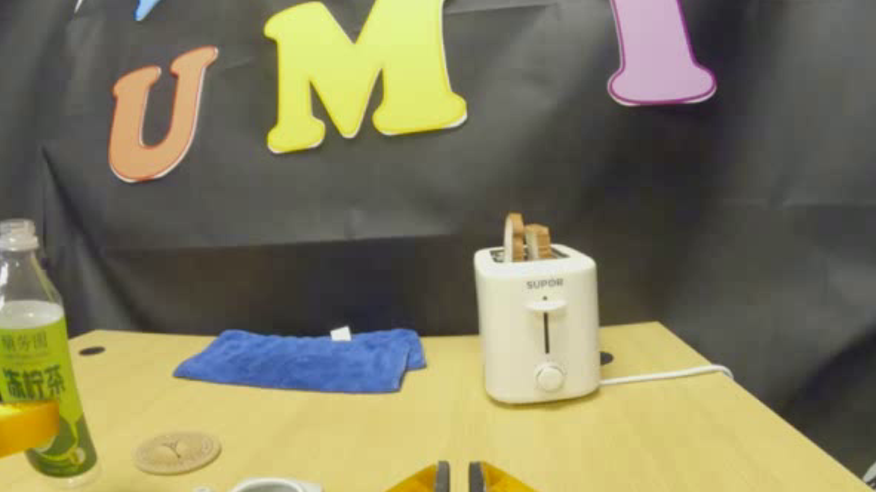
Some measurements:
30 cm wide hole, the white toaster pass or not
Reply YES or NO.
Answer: YES
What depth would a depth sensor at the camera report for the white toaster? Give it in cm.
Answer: Looks like 48.8 cm.
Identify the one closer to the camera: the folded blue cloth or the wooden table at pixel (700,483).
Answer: The wooden table is in front.
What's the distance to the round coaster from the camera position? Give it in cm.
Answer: 40.0 cm from the camera.
